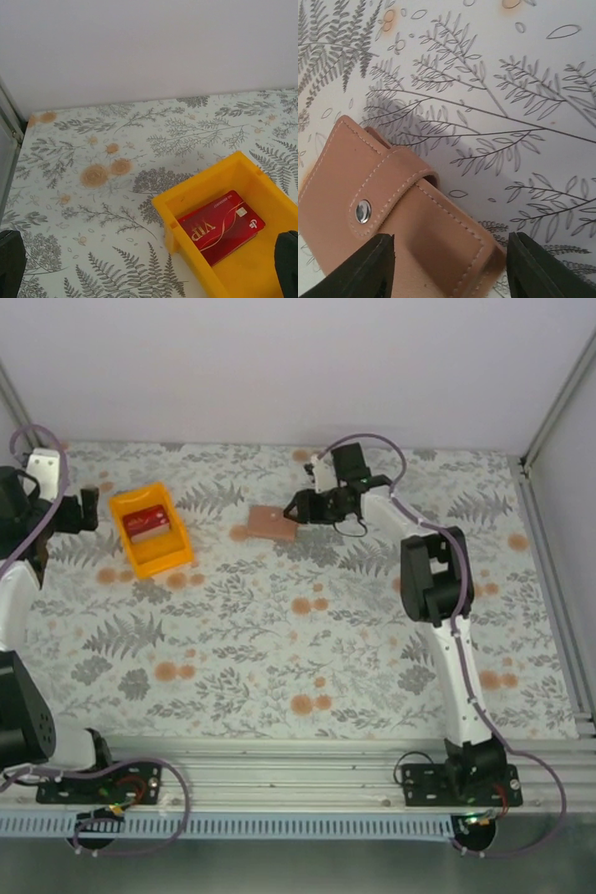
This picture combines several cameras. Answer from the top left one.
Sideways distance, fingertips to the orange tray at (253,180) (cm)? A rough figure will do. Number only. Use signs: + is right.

11

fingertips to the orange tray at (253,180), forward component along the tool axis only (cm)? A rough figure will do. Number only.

18

